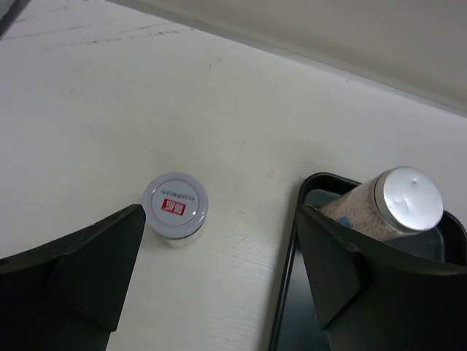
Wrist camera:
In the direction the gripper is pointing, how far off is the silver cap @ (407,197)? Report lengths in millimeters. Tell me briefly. 57mm or so.
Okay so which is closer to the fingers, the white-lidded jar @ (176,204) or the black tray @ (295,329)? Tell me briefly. The white-lidded jar, it's closer.
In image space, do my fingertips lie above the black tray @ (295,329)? Yes.
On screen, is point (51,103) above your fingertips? Yes.
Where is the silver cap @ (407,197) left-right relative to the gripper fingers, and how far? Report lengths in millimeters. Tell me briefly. My estimate is 155mm right.
